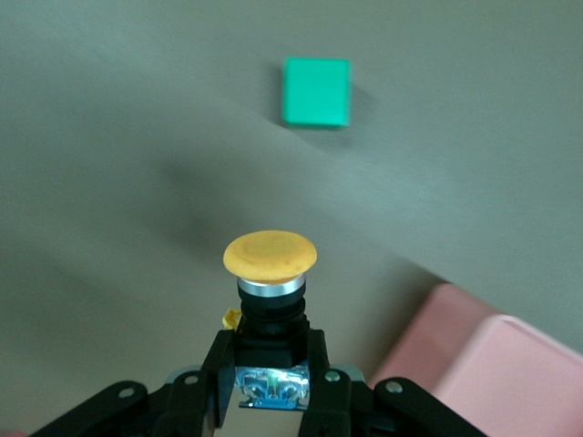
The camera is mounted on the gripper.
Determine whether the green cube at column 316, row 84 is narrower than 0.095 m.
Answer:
Yes
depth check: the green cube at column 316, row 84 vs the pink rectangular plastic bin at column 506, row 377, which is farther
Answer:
The pink rectangular plastic bin
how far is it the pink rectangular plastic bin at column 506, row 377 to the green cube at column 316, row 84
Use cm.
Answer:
34.7 cm
